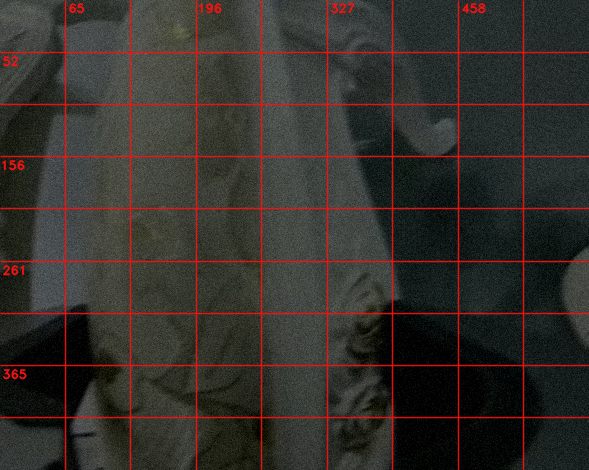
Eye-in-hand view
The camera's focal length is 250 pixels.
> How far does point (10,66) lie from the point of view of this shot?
I'd say 138 mm.
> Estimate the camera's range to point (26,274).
I'd estimate 347 mm.
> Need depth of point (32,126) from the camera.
I'd say 363 mm.
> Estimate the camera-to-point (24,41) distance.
About 141 mm from the camera.
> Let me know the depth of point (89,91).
I'd say 458 mm.
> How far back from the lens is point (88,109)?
Depth: 471 mm.
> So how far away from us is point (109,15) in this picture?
Roughly 255 mm.
